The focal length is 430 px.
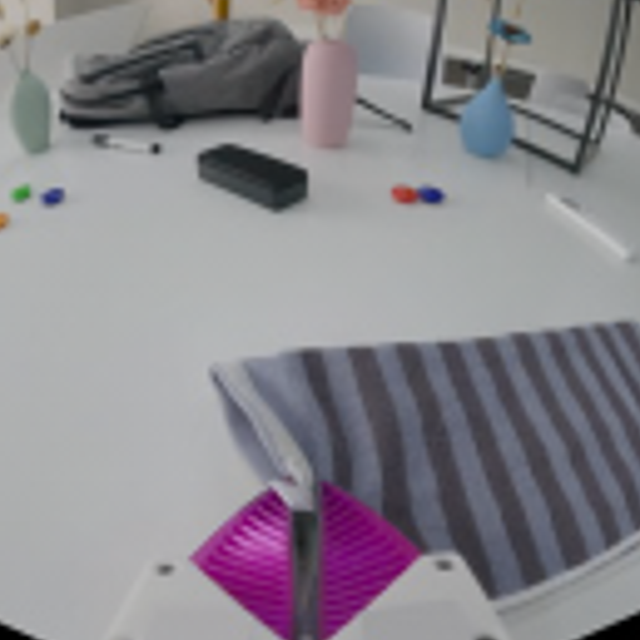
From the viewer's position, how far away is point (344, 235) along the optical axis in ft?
1.310

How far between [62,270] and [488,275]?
38.3 cm

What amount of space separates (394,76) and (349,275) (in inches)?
56.43

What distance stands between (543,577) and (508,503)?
0.155 feet

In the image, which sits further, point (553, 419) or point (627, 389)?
point (627, 389)

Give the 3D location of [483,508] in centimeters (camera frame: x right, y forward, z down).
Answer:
(8.4, 19.5, 9.6)

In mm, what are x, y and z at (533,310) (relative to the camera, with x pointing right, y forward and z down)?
(183, 341, -9)

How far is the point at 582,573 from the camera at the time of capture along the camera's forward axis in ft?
0.536

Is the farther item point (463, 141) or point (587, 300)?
point (463, 141)

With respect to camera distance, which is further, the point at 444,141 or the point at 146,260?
the point at 444,141

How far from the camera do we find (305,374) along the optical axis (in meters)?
0.253

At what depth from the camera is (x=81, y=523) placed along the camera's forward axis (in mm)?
180

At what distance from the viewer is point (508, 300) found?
34.8 centimetres

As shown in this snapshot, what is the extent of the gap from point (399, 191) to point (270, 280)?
0.204 metres

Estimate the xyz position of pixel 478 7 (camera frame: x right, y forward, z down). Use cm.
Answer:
(101.6, 205.6, -196.4)

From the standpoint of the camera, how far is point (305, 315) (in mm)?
313

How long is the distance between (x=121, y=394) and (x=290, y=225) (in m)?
0.231

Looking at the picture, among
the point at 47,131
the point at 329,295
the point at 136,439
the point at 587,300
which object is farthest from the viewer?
the point at 47,131

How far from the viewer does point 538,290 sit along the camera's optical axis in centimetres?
36.3

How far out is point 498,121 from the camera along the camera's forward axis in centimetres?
57.0

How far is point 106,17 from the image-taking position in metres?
1.134

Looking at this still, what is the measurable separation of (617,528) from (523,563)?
2.75 inches

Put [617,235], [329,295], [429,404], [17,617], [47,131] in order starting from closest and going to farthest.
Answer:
1. [17,617]
2. [429,404]
3. [329,295]
4. [617,235]
5. [47,131]
